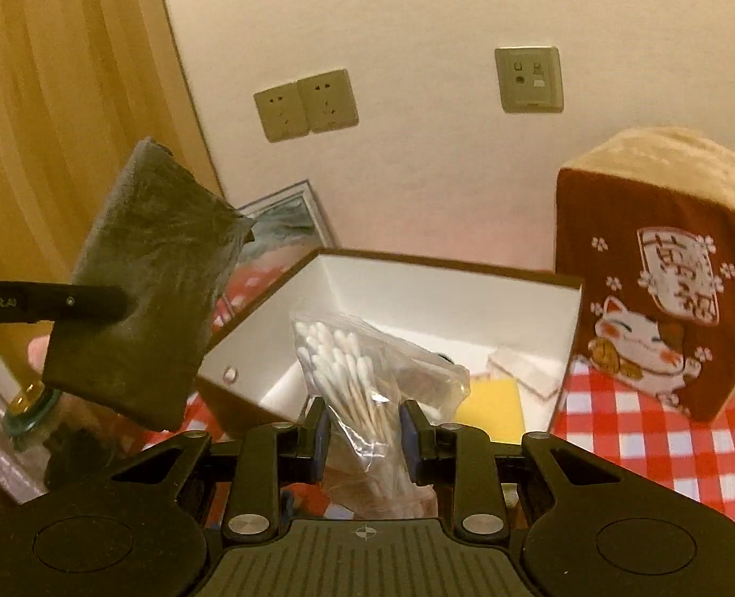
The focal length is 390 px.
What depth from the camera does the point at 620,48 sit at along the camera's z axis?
362 mm

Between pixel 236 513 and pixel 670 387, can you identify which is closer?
pixel 236 513

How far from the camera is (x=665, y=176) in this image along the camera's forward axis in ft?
0.851

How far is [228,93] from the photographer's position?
602mm

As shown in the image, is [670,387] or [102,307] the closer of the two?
[102,307]

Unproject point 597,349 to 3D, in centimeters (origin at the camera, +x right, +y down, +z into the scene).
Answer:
(25.2, 5.4, 38.4)

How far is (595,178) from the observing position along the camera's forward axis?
0.302 m

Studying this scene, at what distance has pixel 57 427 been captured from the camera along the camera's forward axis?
0.313m

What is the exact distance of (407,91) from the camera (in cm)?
51.4

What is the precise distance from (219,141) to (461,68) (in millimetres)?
447

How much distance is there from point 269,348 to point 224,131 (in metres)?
0.425

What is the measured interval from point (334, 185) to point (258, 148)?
156 millimetres

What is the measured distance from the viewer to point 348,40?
1.622 ft

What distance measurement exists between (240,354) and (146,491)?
1.328ft

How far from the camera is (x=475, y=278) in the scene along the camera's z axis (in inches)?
16.73

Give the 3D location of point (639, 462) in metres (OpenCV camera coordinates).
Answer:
(0.262, 0.154, 0.294)

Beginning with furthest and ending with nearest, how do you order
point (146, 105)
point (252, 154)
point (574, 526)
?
1. point (252, 154)
2. point (146, 105)
3. point (574, 526)

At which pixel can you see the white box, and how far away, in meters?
[420,291], 0.480 meters
